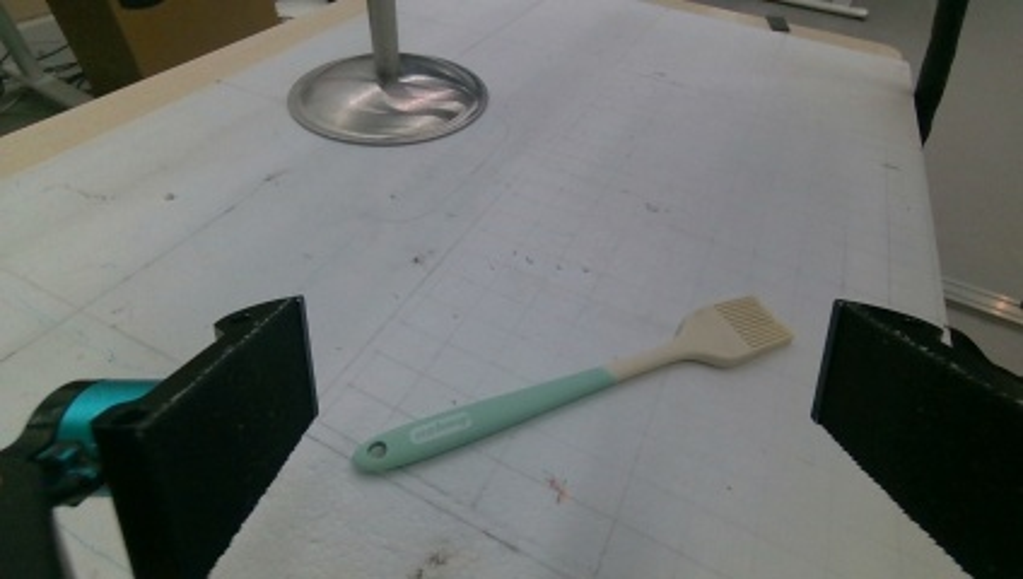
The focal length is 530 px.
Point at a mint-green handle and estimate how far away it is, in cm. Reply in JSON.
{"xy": [416, 440], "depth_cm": 19.8}
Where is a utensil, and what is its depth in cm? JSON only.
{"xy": [729, 331], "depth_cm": 24.8}
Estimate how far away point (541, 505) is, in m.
0.190
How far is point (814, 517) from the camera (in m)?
0.193
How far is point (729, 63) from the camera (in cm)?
48.8
